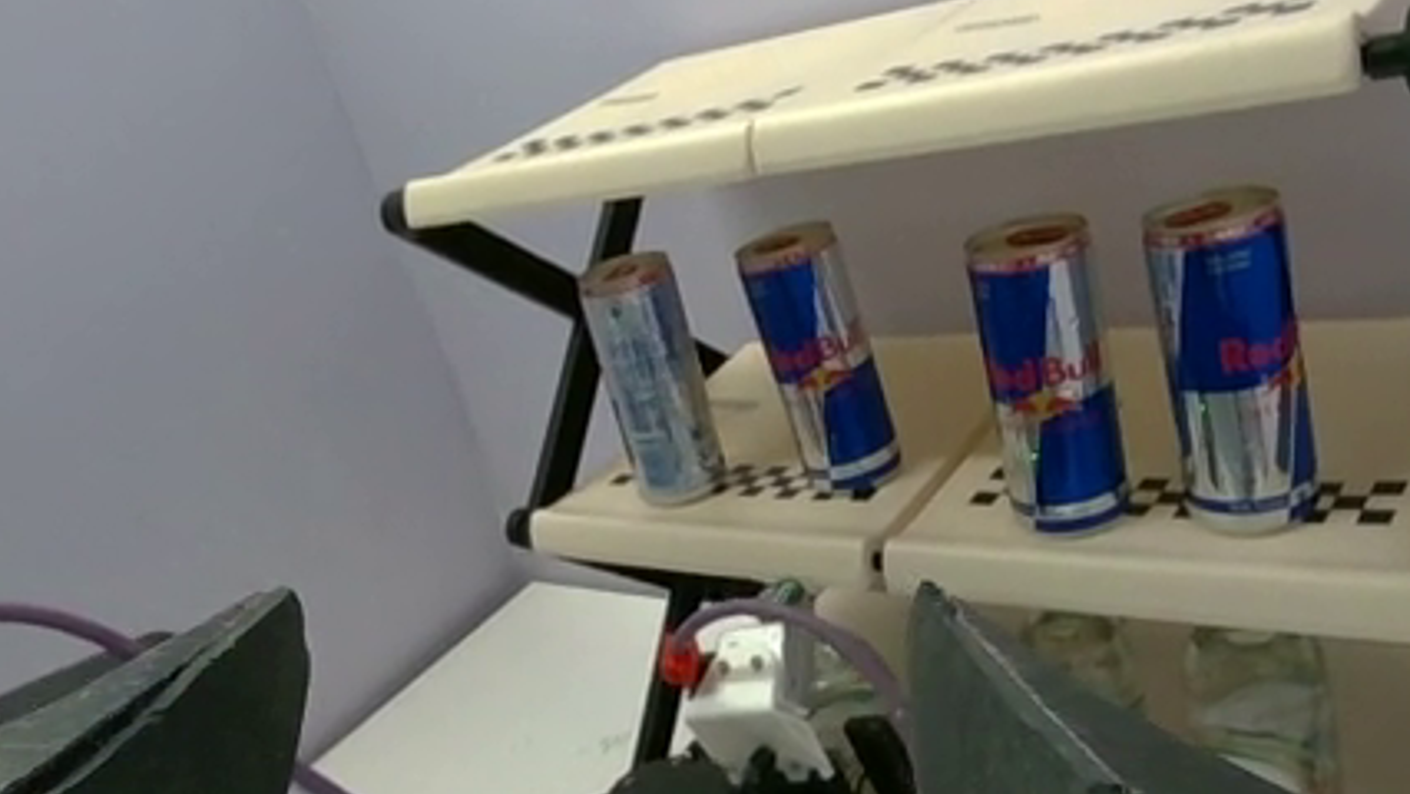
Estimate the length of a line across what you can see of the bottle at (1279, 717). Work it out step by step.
Physical size: about 6.2 cm
Edges: (1189, 717), (1332, 717)
Apparent size = 1332 - 1189 = 143 px
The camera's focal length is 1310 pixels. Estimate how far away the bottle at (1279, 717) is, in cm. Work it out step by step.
Distance from the camera = focal length * physical size / apparent size = 1310 * 6.2 / 143 = 56.8 cm
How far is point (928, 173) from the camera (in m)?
0.793
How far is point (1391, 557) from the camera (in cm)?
48.8
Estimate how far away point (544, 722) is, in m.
1.002
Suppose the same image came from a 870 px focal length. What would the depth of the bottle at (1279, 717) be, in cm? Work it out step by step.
Distance from the camera = focal length * physical size / apparent size = 870 * 6.2 / 143 = 37.7 cm
